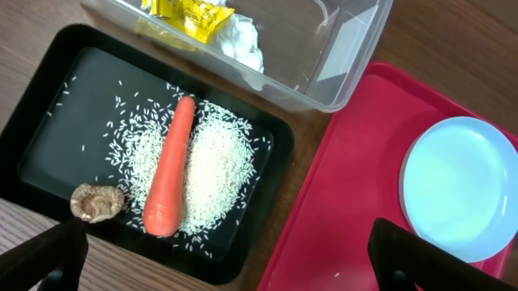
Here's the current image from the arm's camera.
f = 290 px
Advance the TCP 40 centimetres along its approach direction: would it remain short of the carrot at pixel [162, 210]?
No
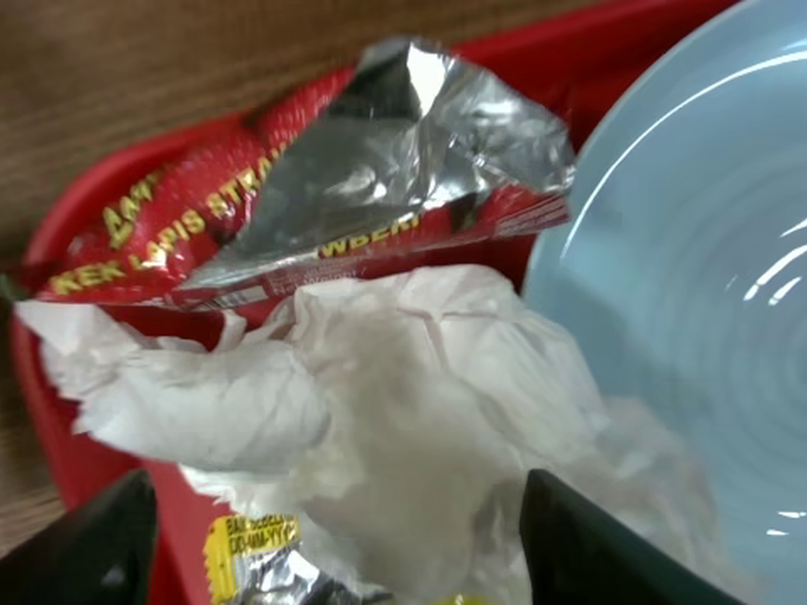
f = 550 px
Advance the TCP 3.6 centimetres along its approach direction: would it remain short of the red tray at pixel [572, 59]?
Yes
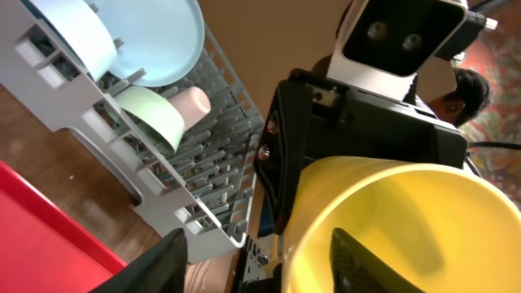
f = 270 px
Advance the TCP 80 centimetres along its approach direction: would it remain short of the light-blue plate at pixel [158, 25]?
No
